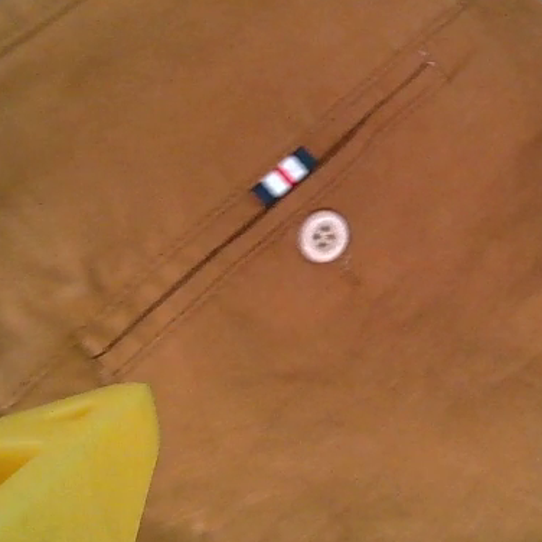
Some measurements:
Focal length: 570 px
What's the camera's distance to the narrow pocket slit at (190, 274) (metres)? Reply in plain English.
Looking through the camera, the narrow pocket slit at (190, 274) is about 0.149 m away.

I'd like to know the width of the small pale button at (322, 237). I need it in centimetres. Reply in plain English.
In reality, the small pale button at (322, 237) is 1.5 cm wide.

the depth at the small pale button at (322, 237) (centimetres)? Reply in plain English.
The small pale button at (322, 237) lies at roughly 16.2 cm from the camera.

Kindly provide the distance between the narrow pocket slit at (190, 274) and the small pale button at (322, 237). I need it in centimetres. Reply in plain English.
Straight-line distance, the narrow pocket slit at (190, 274) to the small pale button at (322, 237): 3.7 cm.

